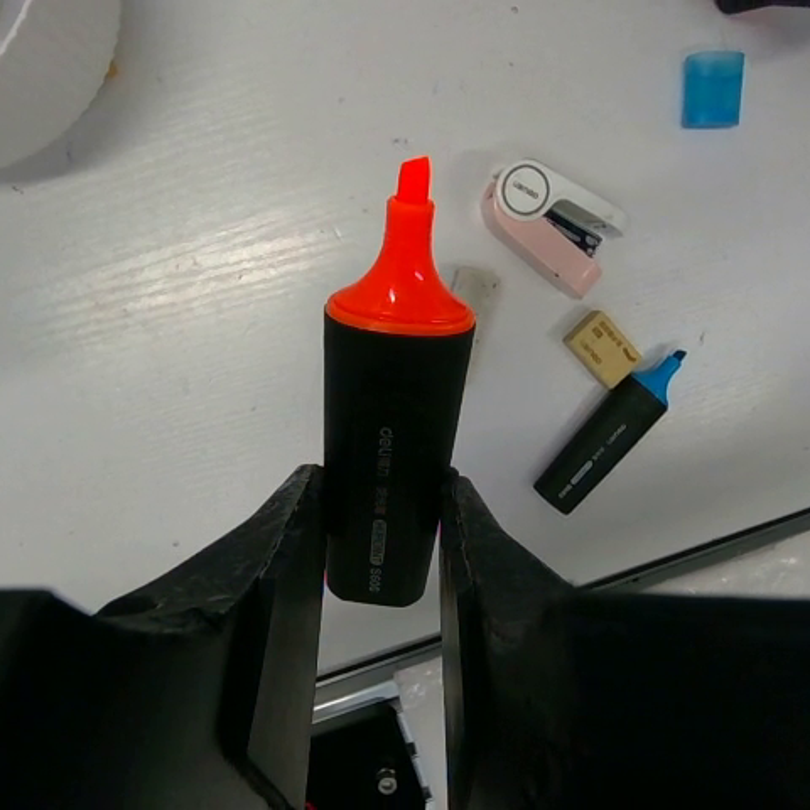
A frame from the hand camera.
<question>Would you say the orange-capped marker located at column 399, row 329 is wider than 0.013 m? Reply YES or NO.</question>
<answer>YES</answer>
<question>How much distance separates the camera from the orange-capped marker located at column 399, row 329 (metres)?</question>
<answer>Maybe 0.116 m.</answer>
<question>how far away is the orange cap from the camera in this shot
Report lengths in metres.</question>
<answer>Close to 0.117 m.</answer>
